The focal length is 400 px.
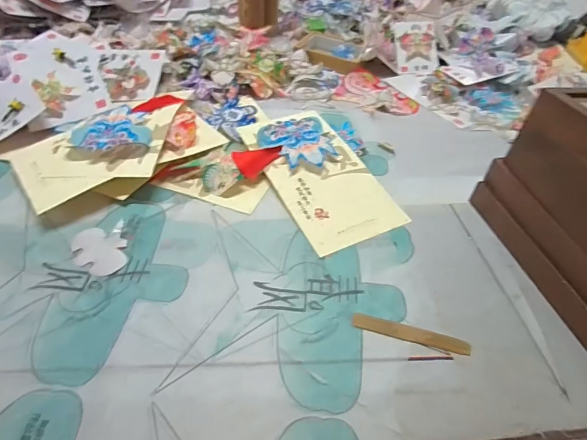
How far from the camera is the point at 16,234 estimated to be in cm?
58.4

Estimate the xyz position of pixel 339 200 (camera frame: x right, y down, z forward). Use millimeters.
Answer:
(75, -32, 664)

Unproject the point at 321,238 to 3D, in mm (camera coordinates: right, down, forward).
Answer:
(43, 29, 608)

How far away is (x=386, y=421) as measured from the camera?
43.4 centimetres

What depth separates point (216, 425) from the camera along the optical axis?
0.419 metres

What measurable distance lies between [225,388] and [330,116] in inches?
22.86

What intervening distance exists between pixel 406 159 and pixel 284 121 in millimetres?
244

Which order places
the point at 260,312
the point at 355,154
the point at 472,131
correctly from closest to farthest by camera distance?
1. the point at 260,312
2. the point at 355,154
3. the point at 472,131

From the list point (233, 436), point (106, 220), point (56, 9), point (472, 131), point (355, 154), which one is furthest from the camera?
point (56, 9)

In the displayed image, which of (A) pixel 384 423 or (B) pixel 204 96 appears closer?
(A) pixel 384 423

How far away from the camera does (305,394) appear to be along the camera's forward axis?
0.448m

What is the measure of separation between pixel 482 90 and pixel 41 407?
1.009m

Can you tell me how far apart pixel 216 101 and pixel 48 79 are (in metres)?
0.323

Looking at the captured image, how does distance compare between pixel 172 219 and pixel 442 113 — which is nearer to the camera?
pixel 172 219

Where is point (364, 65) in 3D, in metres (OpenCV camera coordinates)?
(0.176, -0.384, 0.991)

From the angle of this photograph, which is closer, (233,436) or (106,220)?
(233,436)

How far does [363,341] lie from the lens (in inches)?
19.53

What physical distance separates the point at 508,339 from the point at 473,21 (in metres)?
1.047

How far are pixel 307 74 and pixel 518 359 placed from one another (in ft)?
2.375

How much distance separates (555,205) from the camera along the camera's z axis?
52.1cm

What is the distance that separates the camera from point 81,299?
522 mm

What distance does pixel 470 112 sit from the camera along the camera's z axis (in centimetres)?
88.1

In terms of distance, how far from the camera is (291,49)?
1.020 metres
